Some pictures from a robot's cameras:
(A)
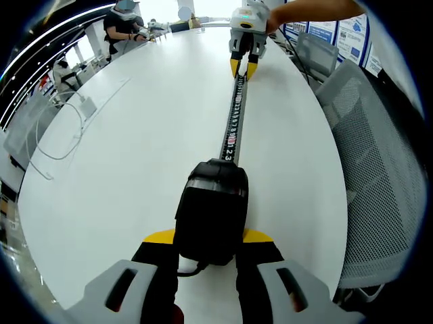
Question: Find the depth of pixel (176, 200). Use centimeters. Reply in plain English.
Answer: The camera is 17.2 centimetres from pixel (176, 200).

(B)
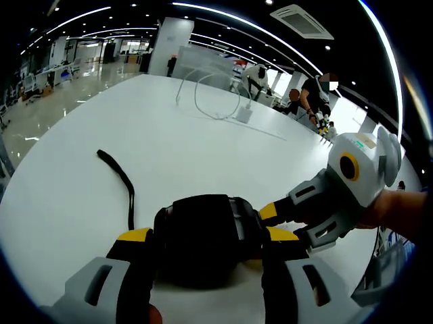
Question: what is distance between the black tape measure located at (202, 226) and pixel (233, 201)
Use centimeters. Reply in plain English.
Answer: They're about 2.6 centimetres apart.

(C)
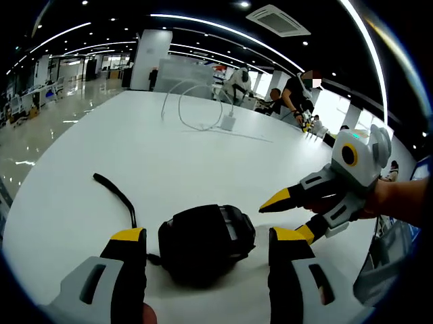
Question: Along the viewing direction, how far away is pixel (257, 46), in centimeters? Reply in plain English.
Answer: About 367.0 centimetres from the camera.

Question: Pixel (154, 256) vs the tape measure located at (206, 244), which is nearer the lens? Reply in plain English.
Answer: The tape measure located at (206, 244) is closer.

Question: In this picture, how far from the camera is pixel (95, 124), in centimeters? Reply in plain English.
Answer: Approximately 32.5 centimetres.

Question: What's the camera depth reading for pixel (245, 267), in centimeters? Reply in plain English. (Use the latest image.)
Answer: That's 14.7 centimetres.

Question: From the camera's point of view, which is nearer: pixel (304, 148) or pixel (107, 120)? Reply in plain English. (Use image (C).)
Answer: Pixel (107, 120) is the nearer one.

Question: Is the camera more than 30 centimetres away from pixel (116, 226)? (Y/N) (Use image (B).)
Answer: N

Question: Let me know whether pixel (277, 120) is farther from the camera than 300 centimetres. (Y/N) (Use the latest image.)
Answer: N

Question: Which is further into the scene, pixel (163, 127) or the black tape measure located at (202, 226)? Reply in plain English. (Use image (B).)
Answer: Pixel (163, 127).

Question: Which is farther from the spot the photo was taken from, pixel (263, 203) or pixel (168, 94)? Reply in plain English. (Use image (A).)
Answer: Pixel (168, 94) is the farther one.

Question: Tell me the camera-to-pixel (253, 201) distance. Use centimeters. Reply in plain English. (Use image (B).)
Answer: Somewhere near 22.4 centimetres.

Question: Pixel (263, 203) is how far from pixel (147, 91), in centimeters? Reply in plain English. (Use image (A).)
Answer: Somewhere around 36.7 centimetres.

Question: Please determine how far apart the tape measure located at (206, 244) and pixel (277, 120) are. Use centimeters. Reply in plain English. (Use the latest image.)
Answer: Close to 138.6 centimetres.

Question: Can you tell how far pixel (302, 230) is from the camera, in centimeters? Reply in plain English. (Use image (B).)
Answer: Estimated at 12.0 centimetres.

